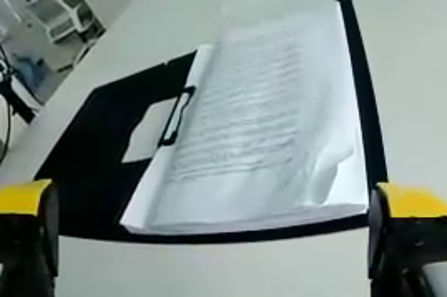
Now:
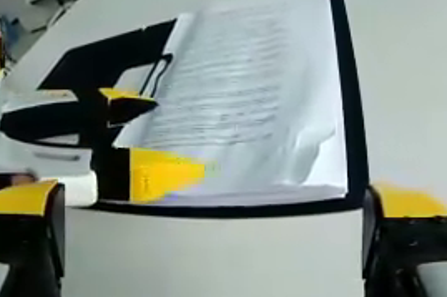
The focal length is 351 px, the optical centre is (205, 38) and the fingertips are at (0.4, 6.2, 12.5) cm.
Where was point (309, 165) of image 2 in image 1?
[328, 185]
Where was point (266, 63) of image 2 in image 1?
[284, 89]
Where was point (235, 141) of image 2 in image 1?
[257, 167]
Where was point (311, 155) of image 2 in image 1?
[330, 175]
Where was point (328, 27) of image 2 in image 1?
[342, 46]
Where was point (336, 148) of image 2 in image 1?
[355, 167]
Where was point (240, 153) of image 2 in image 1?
[262, 178]
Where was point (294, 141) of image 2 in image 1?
[314, 164]
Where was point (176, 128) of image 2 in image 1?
[201, 158]
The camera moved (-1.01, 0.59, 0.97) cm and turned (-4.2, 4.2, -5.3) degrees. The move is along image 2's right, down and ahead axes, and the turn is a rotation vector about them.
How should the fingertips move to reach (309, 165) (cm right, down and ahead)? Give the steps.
Match in image 1: (328, 185)
Lens distortion: too large to triangulate
Depth by eye ≈ 21.5 cm
Right of the camera ≈ 6.9 cm
Down from the camera ≈ 8.4 cm
From the fingertips = (right, down, depth) - fingertips = (6.9, 8.4, 21.5) - (0.4, 6.2, 12.5) = (6.5, 2.2, 9.0) cm
Would the fingertips close on that exact spot? no
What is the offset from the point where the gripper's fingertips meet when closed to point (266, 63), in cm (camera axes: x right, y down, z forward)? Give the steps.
Match in image 1: (284, 89)
Lens distortion: too large to triangulate
Depth by eye ≈ 33.7 cm
Right of the camera = (x - centre x) * depth / focal length = (266 - 205) * 33.7 / 351 = 5.9 cm
Down from the camera = (y - centre y) * depth / focal length = (63 - 38) * 33.7 / 351 = 2.4 cm
From the fingertips = (right, down, depth) - fingertips = (5.9, 2.4, 33.7) - (0.4, 6.2, 12.5) = (5.5, -3.8, 21.2) cm
Would the fingertips close on that exact spot? no
